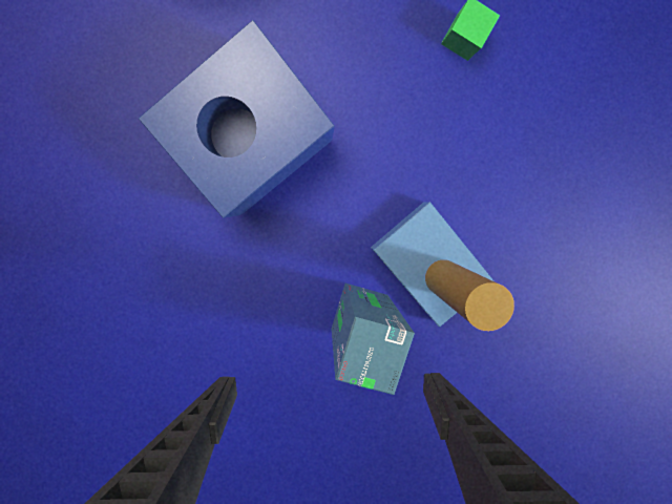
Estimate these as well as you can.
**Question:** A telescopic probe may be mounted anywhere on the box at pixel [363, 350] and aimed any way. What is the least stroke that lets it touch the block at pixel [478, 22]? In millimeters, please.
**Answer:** 152 mm

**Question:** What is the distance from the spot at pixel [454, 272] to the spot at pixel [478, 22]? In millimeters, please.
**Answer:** 138 mm

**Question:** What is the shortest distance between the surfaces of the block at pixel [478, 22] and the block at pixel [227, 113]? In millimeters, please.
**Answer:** 86 mm

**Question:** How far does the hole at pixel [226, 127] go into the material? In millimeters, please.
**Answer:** 25 mm

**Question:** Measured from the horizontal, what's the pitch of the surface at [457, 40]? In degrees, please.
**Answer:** 89 deg

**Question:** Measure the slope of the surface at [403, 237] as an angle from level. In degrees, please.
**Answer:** 0 deg

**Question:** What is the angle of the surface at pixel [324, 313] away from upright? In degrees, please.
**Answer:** 90 deg

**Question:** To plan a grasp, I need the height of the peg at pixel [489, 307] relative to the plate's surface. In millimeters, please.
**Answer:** 64 mm

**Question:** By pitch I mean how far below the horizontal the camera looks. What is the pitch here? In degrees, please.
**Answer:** 82 deg

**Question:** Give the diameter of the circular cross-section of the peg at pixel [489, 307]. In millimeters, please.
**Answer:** 22 mm

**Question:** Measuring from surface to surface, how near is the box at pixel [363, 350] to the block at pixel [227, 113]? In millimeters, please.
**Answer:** 75 mm

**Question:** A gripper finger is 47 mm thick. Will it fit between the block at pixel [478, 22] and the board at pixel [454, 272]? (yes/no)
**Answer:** yes

